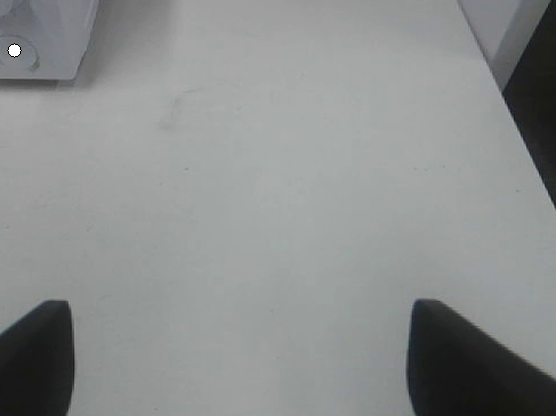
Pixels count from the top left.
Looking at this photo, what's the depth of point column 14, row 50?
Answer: 48.6 cm
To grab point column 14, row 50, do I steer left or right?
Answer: left
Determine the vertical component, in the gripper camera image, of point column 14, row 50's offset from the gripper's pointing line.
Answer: up by 1.0 cm
